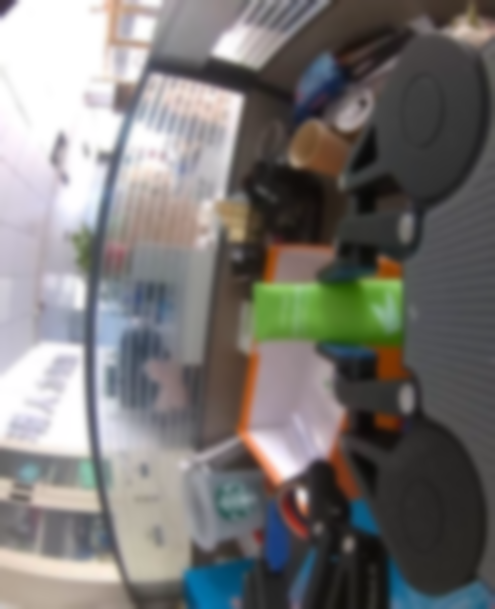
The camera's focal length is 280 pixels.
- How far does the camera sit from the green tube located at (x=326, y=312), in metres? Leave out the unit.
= 0.120
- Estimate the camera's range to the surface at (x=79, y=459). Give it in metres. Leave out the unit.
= 1.133
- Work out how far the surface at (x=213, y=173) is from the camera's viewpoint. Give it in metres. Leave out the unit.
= 0.496
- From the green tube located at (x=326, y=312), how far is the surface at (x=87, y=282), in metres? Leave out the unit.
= 0.433
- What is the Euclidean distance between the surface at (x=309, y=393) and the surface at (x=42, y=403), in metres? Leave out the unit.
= 2.886
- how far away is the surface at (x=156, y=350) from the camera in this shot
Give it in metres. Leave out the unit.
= 0.493
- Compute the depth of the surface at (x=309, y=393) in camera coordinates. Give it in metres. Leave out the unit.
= 0.439
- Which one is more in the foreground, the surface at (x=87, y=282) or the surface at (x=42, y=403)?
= surface at (x=87, y=282)
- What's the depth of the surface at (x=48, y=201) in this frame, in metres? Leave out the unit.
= 3.727
